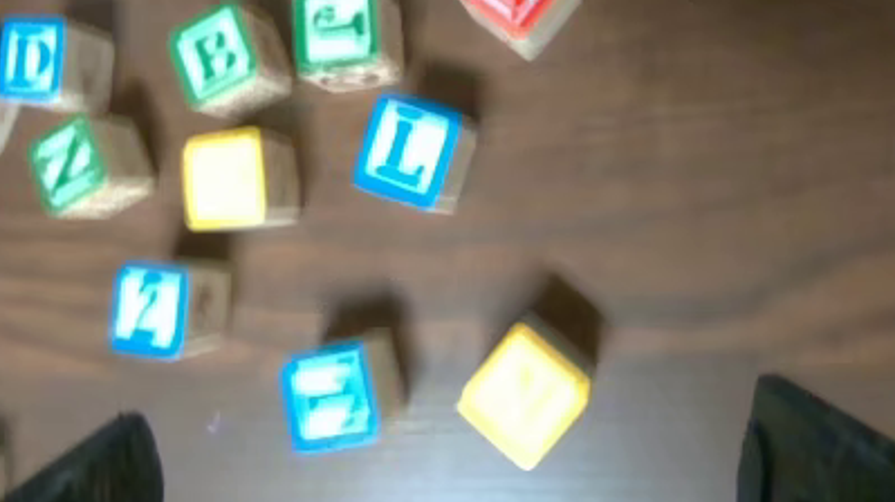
Measured left/right from the fingertips, the yellow block at pixel column 528, row 391 sits 0.030m to the right.
Looking through the wrist camera, the vertical separation between the gripper's forward line and the green-lettered cube at pixel column 348, row 12 is 0.023m up.
Along the gripper's pointing direction, the yellow block at pixel column 528, row 391 lies ahead of the fingertips by 0.107m.
Measured against the claw, the green-lettered cube at pixel column 348, row 12 lies left.
In the gripper's forward direction, the gap from the tips to the green-lettered cube at pixel column 348, row 12 measures 0.179m.
